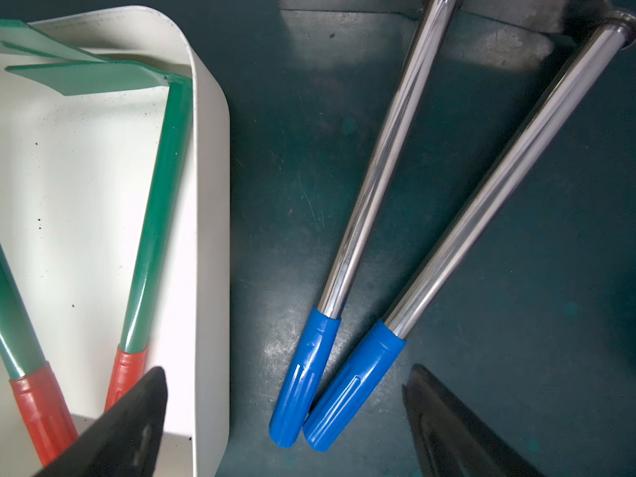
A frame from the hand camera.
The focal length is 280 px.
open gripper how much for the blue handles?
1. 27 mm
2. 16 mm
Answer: 1. 27 mm
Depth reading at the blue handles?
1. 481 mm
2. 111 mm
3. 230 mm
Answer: 3. 230 mm
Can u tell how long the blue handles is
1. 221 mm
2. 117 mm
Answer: 2. 117 mm
